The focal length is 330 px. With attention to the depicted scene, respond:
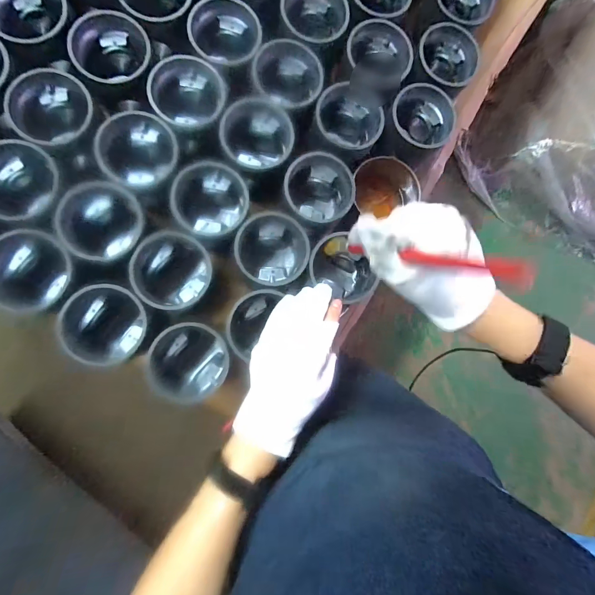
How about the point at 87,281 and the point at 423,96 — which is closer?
the point at 87,281

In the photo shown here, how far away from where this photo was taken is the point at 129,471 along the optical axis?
3.665 feet

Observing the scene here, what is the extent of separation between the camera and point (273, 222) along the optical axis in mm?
420

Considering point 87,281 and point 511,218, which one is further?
point 511,218

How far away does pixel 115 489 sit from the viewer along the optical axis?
3.590ft

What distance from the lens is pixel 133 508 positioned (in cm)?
109.1

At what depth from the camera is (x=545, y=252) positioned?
1752mm

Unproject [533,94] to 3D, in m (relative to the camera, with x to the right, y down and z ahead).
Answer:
(0.988, -0.851, 1.376)

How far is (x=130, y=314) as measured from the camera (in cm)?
42.4

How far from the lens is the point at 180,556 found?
0.993 feet

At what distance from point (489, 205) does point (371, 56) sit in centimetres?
137.8

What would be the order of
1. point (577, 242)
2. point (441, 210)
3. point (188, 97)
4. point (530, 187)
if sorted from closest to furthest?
point (441, 210) → point (188, 97) → point (530, 187) → point (577, 242)

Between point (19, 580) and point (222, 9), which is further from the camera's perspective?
point (19, 580)

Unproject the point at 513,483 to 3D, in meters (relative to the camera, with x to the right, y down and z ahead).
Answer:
(1.205, 1.041, 1.838)

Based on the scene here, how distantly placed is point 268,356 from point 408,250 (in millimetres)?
197

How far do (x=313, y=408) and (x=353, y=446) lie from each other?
5.8 cm

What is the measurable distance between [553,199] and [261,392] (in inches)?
70.54

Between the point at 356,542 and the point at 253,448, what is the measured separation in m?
0.156

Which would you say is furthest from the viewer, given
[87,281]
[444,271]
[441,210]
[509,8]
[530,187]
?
[530,187]

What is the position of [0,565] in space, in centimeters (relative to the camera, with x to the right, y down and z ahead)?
(-66.4, 60.0, 73.6)

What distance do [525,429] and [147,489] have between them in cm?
187.5

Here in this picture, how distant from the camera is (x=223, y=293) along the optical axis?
0.502 meters

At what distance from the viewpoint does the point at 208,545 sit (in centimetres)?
31.0
